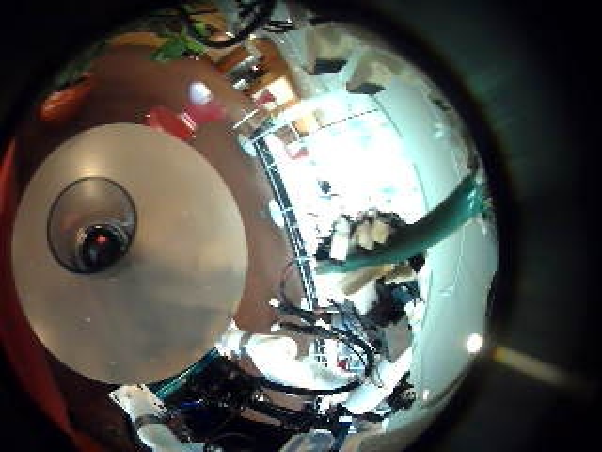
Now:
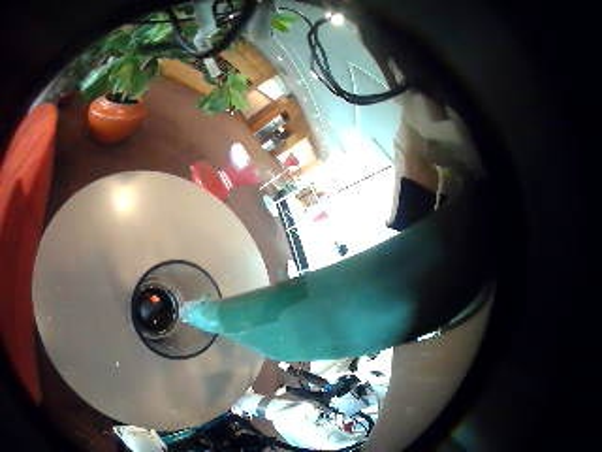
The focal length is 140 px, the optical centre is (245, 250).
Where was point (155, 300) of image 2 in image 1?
[101, 240]
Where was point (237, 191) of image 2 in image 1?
[204, 131]
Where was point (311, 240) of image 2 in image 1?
[293, 178]
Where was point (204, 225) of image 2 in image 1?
[155, 162]
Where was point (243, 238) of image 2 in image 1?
[204, 170]
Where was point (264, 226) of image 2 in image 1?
[240, 167]
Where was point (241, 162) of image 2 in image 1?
[203, 99]
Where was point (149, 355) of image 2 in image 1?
[115, 302]
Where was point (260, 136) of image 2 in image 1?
[231, 76]
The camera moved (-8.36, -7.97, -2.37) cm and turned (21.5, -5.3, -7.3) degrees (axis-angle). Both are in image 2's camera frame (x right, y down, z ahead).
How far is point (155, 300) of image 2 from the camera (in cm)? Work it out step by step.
Same point in image 1: (101, 240)
Lens distortion: too large to triangulate
Depth ≈ 25.0 cm
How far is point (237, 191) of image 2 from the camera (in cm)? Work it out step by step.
Same point in image 1: (204, 131)
Lens distortion: too large to triangulate
Depth ≈ 249.0 cm
